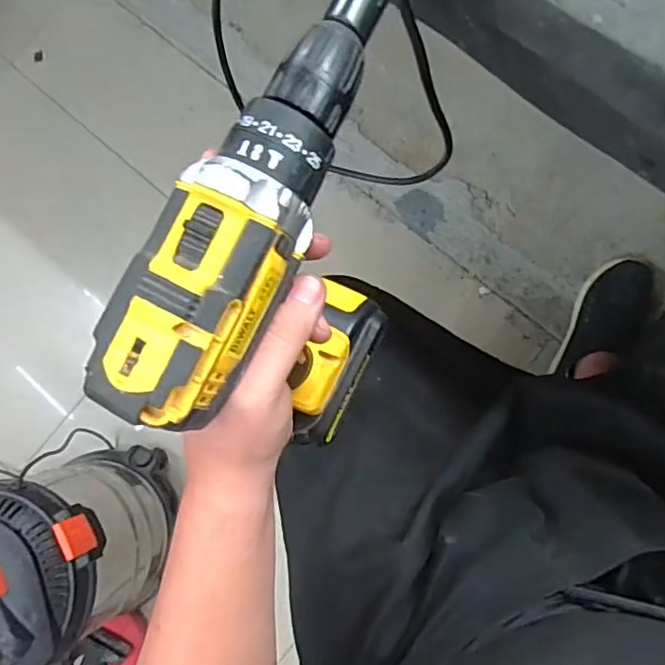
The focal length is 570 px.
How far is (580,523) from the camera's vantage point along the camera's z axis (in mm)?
370

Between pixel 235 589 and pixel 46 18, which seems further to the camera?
pixel 46 18

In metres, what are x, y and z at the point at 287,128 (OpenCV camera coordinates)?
(-0.019, -0.086, 0.238)

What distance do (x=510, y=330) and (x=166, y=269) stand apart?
879mm

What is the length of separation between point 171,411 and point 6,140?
1251 millimetres

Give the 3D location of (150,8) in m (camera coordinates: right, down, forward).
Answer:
(-0.367, -0.657, 1.151)

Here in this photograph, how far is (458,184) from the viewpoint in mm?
1025

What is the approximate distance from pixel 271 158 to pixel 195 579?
228 mm

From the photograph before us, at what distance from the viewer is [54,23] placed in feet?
3.918

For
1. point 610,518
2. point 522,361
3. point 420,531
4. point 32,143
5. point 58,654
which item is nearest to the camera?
point 610,518

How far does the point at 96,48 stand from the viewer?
1.175 m

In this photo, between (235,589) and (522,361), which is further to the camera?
(522,361)

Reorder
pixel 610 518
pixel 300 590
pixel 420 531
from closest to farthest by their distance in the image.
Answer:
pixel 610 518, pixel 420 531, pixel 300 590

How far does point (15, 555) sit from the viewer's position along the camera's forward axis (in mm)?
723

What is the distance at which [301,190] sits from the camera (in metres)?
0.245

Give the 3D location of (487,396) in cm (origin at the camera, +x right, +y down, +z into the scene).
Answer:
(15.2, 6.3, 55.0)

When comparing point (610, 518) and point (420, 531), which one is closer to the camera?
point (610, 518)

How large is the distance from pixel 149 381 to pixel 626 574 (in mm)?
311

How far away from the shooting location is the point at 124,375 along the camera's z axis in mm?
230

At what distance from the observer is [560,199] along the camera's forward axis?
1.001m

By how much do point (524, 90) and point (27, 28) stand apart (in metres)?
1.237

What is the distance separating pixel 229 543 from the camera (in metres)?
0.312

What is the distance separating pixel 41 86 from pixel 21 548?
0.926 meters
